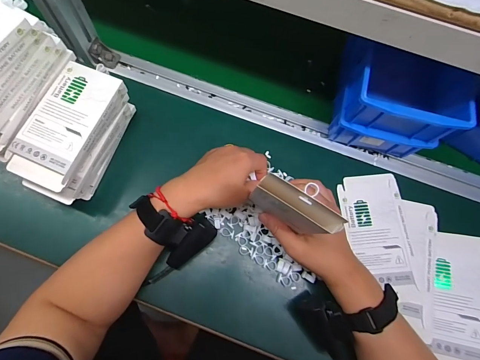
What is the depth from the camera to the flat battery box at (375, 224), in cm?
41.8
